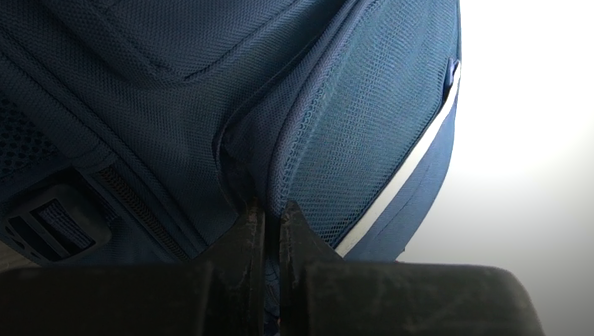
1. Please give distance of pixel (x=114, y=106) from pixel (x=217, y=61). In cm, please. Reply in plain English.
Around 4.0 centimeters, point to point.
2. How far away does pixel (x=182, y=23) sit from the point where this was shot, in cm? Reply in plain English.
I'd say 12.3 centimeters.
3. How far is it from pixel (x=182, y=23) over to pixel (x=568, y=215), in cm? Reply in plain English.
I'd say 55.1 centimeters.
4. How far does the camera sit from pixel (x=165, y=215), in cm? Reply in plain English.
14.2 centimeters, roughly.
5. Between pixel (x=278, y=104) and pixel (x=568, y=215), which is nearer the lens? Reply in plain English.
Looks like pixel (x=278, y=104).
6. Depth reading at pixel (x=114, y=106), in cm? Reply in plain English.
That's 11.6 centimeters.
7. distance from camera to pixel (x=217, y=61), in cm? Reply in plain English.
It's roughly 13.3 centimeters from the lens.
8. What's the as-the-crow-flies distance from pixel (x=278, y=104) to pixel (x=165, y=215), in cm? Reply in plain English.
Around 6.3 centimeters.
